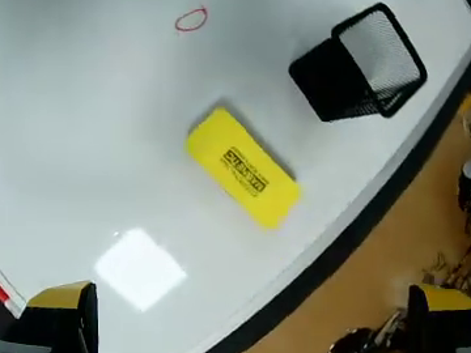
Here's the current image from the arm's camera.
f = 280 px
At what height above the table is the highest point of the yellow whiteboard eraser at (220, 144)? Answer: About 2.6 cm.
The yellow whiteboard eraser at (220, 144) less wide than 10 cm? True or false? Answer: True.
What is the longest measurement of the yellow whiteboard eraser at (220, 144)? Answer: About 11.0 cm.
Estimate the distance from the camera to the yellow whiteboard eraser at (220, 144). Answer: About 23.3 cm.
